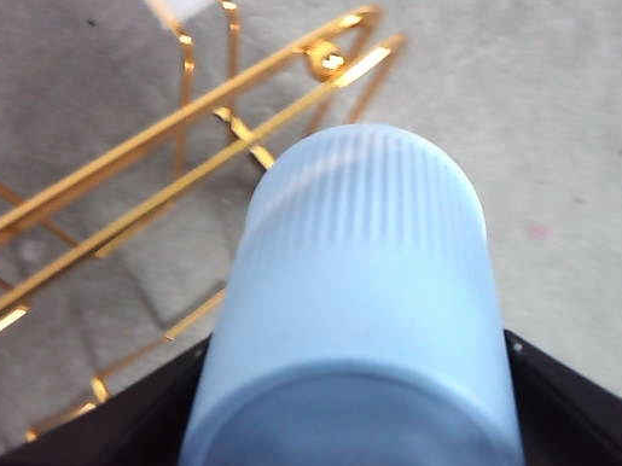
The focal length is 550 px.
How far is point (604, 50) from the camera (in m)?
0.39
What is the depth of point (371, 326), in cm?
8.7
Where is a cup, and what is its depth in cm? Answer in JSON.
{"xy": [361, 313], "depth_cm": 8.9}
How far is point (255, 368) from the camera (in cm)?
8.5
